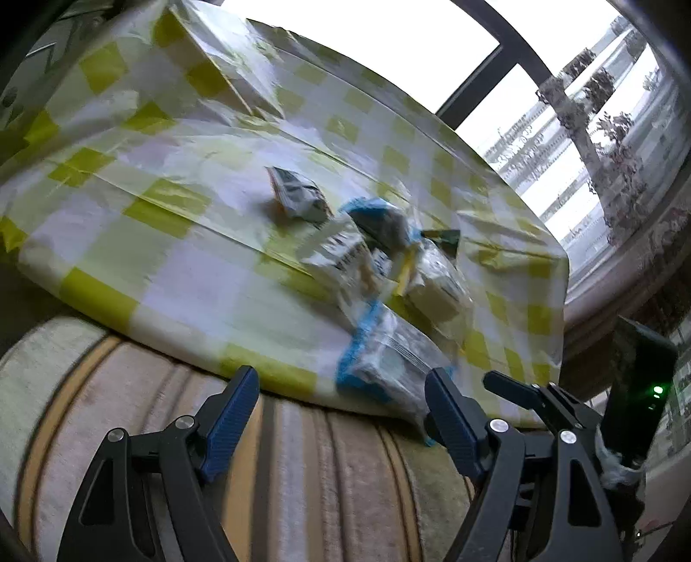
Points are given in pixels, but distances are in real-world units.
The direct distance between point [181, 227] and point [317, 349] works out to 12.8 centimetres.
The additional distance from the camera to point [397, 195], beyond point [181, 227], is 23.5 centimetres.
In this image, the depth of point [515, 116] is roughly 53.4 centimetres.
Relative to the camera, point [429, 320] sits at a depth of 24.8 centimetres.
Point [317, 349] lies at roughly 16.8 centimetres from the camera.
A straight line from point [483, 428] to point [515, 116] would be 89.5 centimetres long.
